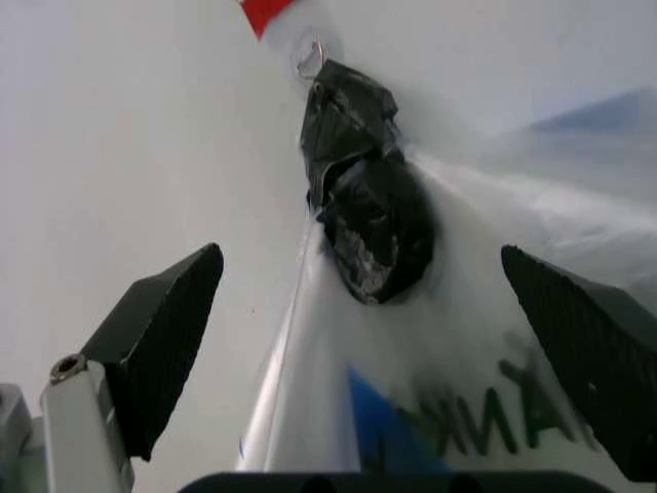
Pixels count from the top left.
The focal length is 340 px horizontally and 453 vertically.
Operator: What width must the gripper clear to close on the black knot near (364, 204)?
(A) 1.9 centimetres (B) 6.5 centimetres (C) 3.5 centimetres
Robot: B
